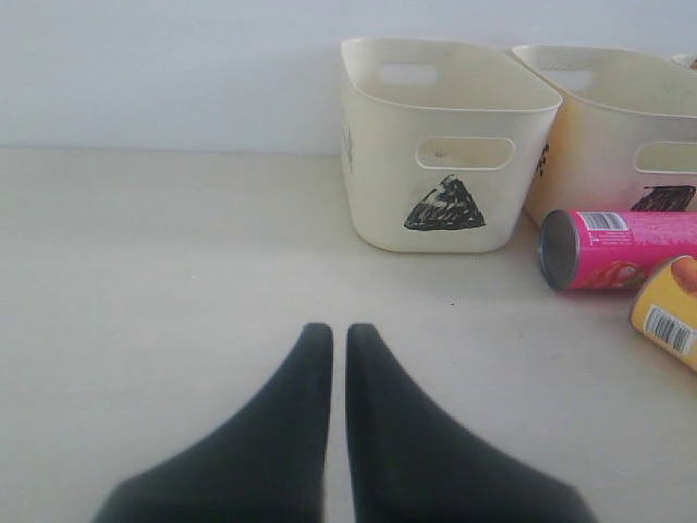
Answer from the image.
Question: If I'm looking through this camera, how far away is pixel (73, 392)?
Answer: 34.1 cm

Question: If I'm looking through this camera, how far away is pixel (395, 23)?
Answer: 60.5 cm

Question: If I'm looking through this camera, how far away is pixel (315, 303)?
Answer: 43.1 cm

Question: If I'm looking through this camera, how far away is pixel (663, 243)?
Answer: 42.8 cm

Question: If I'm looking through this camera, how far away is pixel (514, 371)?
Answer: 38.0 cm

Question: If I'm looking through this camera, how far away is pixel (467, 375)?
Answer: 37.3 cm

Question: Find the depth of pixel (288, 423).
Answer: 7.4 cm

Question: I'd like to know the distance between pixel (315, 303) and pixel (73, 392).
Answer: 17.8 cm

